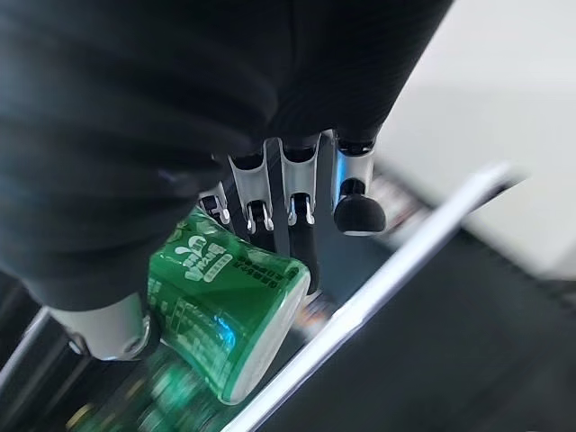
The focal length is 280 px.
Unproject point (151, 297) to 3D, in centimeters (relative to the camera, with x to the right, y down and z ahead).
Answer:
(-4.5, 2.5, 10.5)

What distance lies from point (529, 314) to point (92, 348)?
2.150 ft

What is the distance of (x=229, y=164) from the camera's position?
0.07 m

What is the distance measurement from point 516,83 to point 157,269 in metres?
0.79

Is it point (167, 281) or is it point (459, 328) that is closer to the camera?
point (167, 281)

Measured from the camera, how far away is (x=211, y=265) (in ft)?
0.35

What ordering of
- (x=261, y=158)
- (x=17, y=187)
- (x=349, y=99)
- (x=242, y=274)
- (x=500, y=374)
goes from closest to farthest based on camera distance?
(x=17, y=187) < (x=349, y=99) < (x=242, y=274) < (x=261, y=158) < (x=500, y=374)

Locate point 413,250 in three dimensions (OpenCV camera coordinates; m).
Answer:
(0.154, 0.022, 0.313)

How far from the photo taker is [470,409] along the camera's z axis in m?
0.51

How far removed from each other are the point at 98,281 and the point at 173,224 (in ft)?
0.07

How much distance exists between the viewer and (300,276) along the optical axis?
0.10 metres

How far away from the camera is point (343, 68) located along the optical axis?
6.6cm

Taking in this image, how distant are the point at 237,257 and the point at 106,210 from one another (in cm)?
5.9

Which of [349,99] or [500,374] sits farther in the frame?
[500,374]

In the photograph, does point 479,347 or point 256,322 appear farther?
point 479,347

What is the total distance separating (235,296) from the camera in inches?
3.88

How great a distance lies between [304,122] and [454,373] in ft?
2.04

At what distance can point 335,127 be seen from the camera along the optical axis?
9.1 cm

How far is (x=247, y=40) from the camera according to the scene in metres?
0.05

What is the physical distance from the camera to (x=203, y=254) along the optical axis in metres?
0.11

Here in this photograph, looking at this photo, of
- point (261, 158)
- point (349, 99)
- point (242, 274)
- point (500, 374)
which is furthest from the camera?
point (500, 374)

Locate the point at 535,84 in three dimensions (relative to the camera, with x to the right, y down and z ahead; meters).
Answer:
(0.531, -0.296, 0.566)
